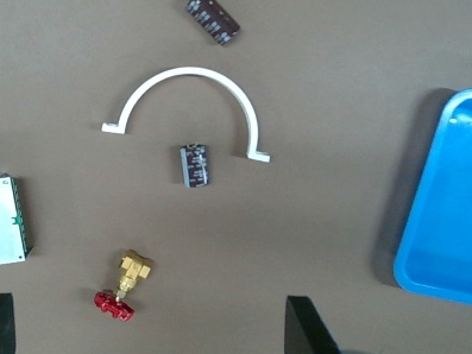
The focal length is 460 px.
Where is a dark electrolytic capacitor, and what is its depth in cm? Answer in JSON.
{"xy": [194, 152], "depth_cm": 53.0}
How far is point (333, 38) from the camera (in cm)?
55.3
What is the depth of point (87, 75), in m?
0.534
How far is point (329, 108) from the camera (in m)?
0.565
